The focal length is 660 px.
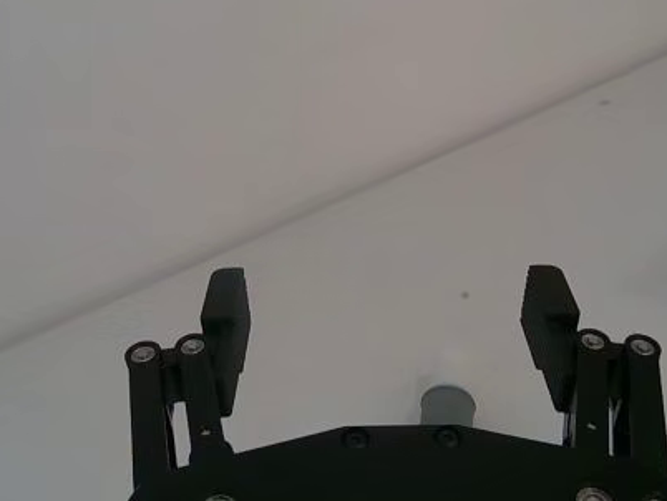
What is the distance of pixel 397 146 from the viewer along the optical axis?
53.2 centimetres

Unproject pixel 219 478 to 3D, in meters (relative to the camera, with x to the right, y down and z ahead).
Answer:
(-0.019, 0.039, 0.114)

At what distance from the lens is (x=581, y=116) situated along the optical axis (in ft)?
1.97

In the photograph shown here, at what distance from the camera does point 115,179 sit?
0.41 metres

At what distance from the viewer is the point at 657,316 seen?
0.38 meters

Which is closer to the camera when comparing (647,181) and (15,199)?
(15,199)

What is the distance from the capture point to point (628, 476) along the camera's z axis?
0.11 m

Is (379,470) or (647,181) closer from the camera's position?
(379,470)

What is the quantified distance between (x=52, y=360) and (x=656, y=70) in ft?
2.04

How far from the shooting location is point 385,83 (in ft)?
1.64

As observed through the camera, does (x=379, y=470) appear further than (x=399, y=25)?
No

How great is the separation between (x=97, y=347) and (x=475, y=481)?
1.196ft

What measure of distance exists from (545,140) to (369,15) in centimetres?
21.3

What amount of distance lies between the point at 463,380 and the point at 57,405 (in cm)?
23.6

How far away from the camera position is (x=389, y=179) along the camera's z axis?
0.55 meters

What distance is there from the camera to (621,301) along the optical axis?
15.71 inches

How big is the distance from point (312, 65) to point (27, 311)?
24.7 cm

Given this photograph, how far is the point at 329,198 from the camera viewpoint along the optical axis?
516mm

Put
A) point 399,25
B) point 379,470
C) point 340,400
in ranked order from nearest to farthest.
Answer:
point 379,470 < point 340,400 < point 399,25

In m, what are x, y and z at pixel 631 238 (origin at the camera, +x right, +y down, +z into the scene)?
(0.211, -0.009, 0.451)

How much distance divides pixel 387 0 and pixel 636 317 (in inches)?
10.94

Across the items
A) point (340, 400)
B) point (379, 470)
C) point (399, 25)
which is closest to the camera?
point (379, 470)

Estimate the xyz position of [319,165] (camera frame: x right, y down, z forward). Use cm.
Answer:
(-1.0, -6.5, 49.7)
